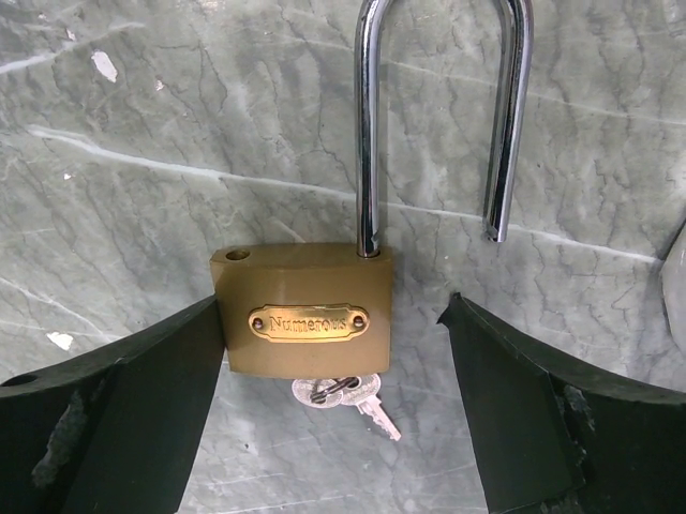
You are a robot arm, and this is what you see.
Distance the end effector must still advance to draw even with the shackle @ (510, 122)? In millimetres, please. Moving straight along its axis, the tool tip reaches the level of the shackle @ (510, 122) after 25mm.
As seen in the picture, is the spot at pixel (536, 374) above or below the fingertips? In the picture, the spot at pixel (536, 374) is below the fingertips.
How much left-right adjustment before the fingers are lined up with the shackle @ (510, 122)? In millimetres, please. The off-center distance of the shackle @ (510, 122) from the gripper centerline is 51mm right.
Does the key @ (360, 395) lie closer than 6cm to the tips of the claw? Yes
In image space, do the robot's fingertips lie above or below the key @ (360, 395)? In the shot, the robot's fingertips are above the key @ (360, 395).
